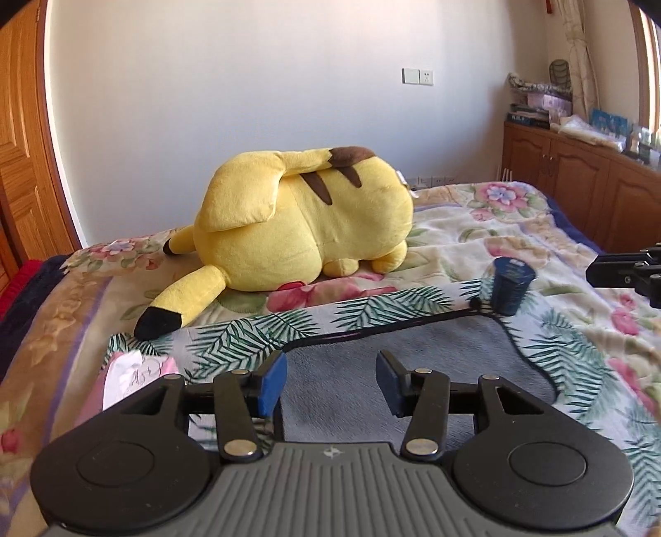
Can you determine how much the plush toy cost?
No, the price of the plush toy cannot be determined from the photograph.
ok so pixel (x=257, y=175) and pixel (x=376, y=134), which one is further away from the camera in this shot
Reply in plain English.
Pixel (x=376, y=134) is further.
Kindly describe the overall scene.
The scene is a bedroom with a plain, pale wall and a bed covered in floral and leaf-patterned fabrics. A large yellow plush toy with brown stripes lies on the bed, behind a grey cloth with a dark border and a small dark cup. Wooden cabinets topped with various items stand on the right, and a dark gripper occupies the foreground.
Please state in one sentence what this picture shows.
The picture shows a robotic gripper in front of a bed with floral bedding, on which a large yellow plush toy, a grey cloth and a dark cup are placed.
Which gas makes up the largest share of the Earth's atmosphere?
Nitrogen makes up the largest share of the Earth's atmosphere.
